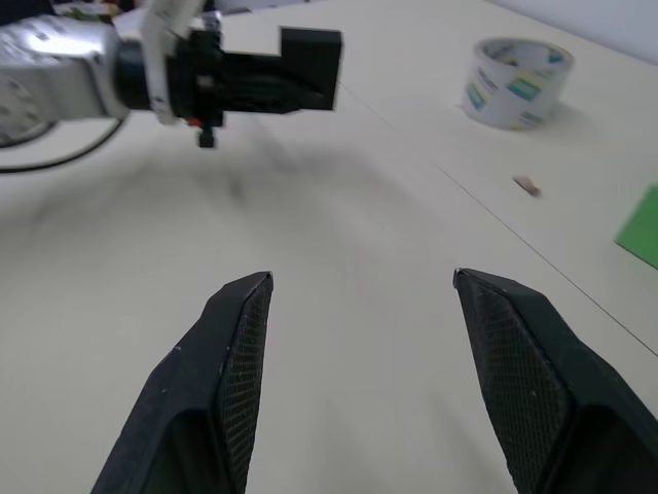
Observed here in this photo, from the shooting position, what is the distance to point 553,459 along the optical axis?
0.06m

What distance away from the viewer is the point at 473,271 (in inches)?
3.89

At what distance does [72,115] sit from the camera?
0.28 metres

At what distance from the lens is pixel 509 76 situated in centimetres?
39.0

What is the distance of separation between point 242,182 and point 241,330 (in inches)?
10.97

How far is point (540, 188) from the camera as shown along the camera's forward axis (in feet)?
1.13

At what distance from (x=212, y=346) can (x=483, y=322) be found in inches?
2.20

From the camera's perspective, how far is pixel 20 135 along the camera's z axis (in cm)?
27.6

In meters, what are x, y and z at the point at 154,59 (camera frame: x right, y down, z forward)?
(-0.105, -0.116, 0.250)

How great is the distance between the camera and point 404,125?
41.5cm

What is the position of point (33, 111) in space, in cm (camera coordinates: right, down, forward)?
(-19.3, -9.0, 26.8)

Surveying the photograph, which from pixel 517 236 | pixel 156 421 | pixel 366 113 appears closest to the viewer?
pixel 156 421

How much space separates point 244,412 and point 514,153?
38.2 centimetres

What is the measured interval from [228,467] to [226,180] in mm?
296

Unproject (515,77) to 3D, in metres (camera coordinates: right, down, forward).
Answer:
(0.185, -0.163, 0.389)

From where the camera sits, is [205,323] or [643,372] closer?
[205,323]

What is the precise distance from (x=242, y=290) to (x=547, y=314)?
0.06 m

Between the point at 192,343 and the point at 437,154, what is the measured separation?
0.35 metres

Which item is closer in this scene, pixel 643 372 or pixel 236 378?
pixel 236 378

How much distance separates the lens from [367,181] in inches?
13.65

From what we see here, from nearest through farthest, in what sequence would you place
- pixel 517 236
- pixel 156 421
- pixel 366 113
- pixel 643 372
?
pixel 156 421 < pixel 643 372 < pixel 517 236 < pixel 366 113

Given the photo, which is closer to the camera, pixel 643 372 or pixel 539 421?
pixel 539 421

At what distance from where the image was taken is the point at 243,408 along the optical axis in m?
0.07
